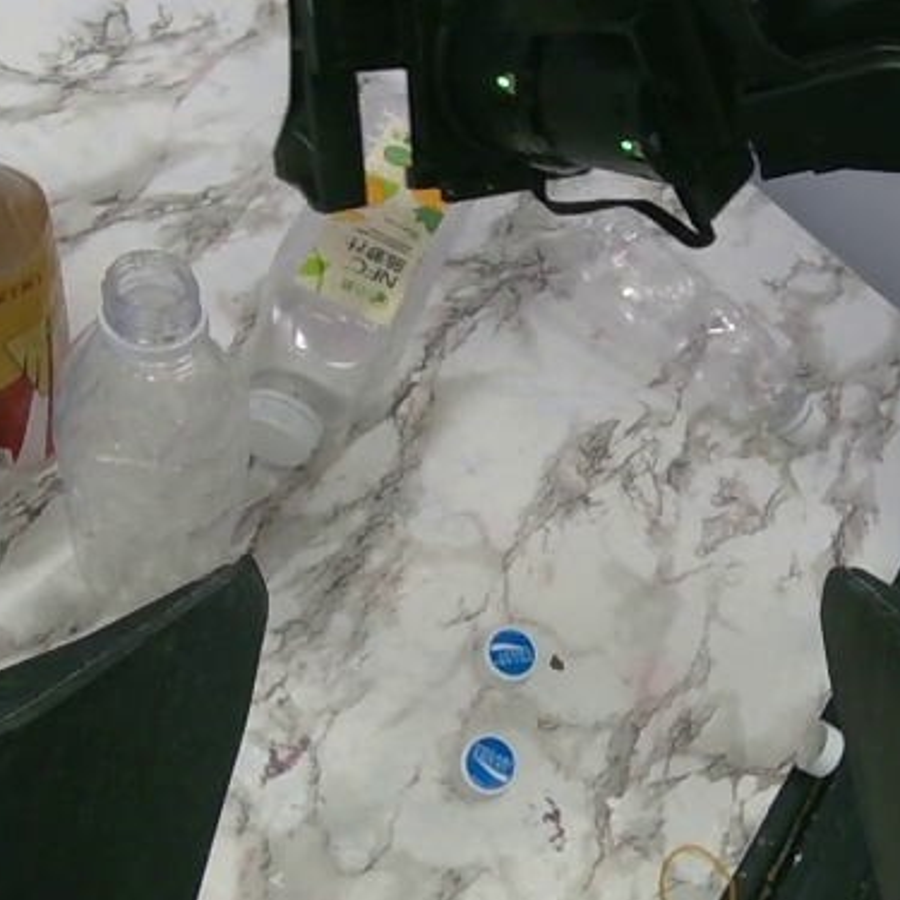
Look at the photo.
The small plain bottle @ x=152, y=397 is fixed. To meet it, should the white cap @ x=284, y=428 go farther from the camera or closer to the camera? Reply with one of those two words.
closer
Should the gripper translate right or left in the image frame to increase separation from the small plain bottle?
right
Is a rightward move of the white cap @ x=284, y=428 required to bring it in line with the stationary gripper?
Yes.
